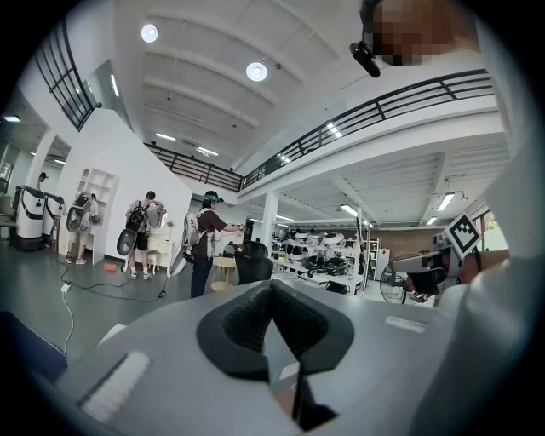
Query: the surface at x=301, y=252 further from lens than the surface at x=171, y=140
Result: nope
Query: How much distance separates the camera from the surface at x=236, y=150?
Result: 6.89 m
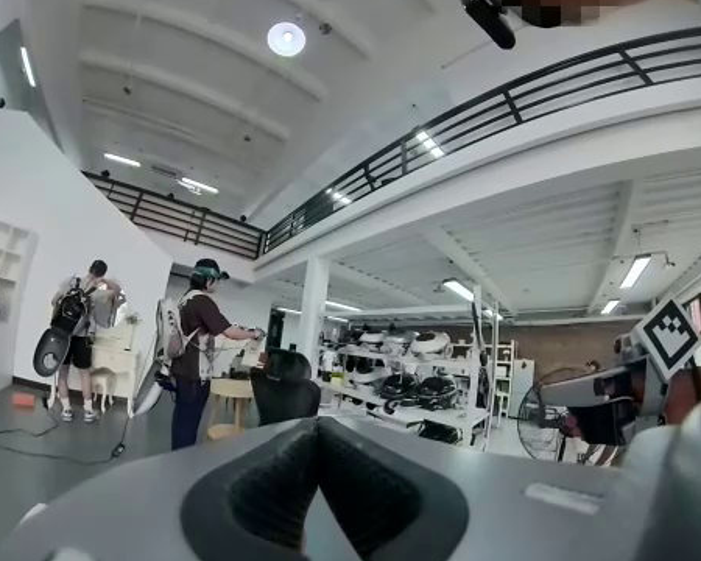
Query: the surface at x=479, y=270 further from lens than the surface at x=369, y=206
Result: yep
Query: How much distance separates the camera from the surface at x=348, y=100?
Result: 4.15 m
